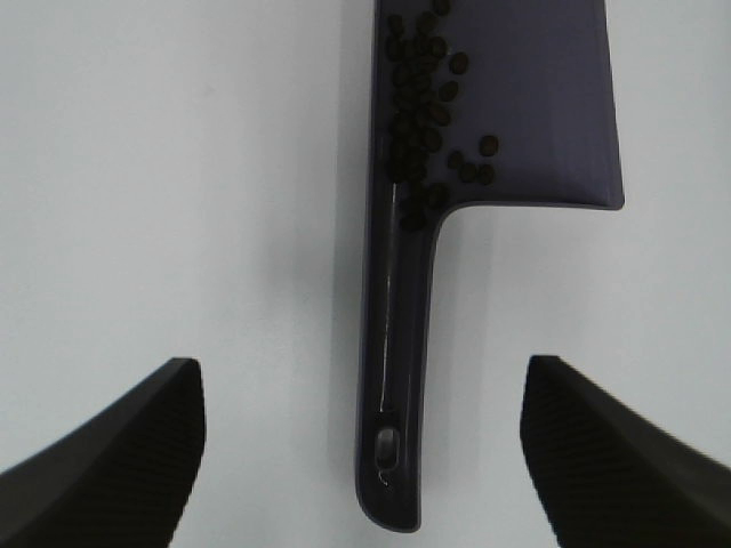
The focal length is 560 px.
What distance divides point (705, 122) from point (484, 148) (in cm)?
10.2

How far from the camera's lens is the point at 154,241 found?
256mm

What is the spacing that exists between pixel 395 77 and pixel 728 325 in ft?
0.643

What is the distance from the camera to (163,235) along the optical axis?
10.07 inches

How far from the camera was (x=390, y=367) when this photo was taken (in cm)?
26.2

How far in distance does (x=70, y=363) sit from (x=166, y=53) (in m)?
0.147

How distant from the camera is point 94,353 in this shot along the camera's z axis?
0.260m

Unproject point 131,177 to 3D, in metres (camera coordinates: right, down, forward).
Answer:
(-0.103, -0.032, 0.253)

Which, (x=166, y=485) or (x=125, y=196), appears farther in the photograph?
(x=125, y=196)

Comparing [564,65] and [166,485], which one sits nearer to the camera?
[166,485]

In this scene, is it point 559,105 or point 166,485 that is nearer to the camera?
point 166,485

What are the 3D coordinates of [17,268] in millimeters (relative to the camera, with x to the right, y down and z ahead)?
(-155, 9, 255)

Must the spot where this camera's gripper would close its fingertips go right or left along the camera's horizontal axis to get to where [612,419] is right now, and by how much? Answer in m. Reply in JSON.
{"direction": "right", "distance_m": 0.040}

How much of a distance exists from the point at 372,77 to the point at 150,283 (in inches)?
5.40

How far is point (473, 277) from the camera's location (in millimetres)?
263

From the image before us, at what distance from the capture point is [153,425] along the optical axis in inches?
3.68

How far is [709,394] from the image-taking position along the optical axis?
0.898ft

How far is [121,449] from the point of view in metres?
0.083

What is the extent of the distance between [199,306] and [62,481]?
190 millimetres

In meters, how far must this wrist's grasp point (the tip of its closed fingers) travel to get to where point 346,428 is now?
0.156

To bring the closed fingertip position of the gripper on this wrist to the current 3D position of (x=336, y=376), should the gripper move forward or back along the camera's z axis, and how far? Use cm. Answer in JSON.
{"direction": "forward", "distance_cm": 14.4}

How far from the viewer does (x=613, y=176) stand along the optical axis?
26.1 cm

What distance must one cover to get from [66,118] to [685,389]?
0.311m

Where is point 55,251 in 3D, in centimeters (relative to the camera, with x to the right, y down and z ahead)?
(-13.8, 0.1, 25.5)

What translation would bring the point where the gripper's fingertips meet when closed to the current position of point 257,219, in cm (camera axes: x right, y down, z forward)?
(-4.8, -4.5, 13.6)
